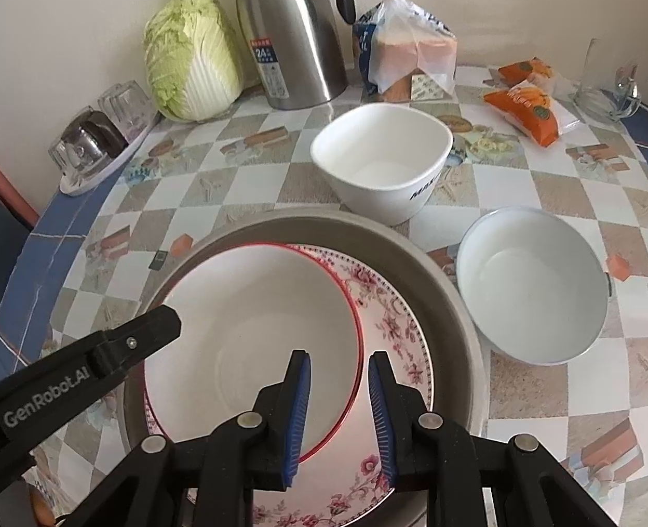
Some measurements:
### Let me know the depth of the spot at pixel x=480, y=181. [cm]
28.3cm.

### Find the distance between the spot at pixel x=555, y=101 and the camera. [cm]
27.5cm.

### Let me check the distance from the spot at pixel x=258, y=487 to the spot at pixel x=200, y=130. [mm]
501mm.

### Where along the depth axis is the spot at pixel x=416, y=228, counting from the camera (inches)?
10.6in.

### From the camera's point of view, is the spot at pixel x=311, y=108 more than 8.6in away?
Yes.

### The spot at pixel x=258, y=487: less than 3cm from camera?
No.

